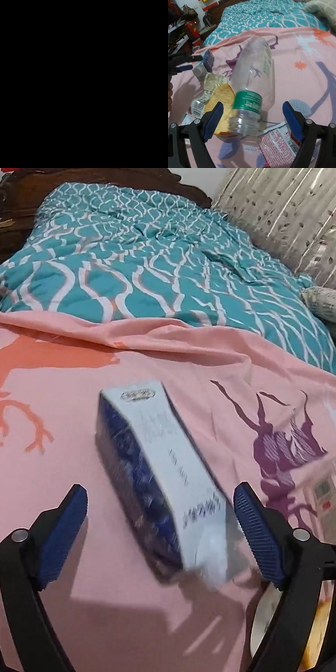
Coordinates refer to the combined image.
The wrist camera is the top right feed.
(1) How far off is pixel (303,64) from whoever took this picture? Use a full sentence.
Solution: Pixel (303,64) is at a depth of 0.197m.
(2) In three-dimensional space, how far apart are pixel (312,130) and pixel (215,10)? Use a full sentence.
Solution: Measured point to point, pixel (312,130) and pixel (215,10) are 2.283m apart.
(3) What distance separates the glossy red wrapper seen at (276,148) from the camera? Use a full sentence.
Solution: Along the camera's viewing axis, the glossy red wrapper seen at (276,148) is 0.108m out.
(4) Need depth of pixel (223,28) from the camera. Use a full sentence.
Solution: Pixel (223,28) sits 0.651m from the camera.
(5) Please tell me the depth of pixel (218,8) as seen from the camera. Use a full sentence.
Solution: Seen from the camera, pixel (218,8) lies at a depth of 1.371m.
(6) Which sits further from the lens, pixel (222,80) or pixel (312,130)? Use a full sentence.
Solution: Measured from the camera, the farther of pixel (312,130) and pixel (222,80) is pixel (222,80).
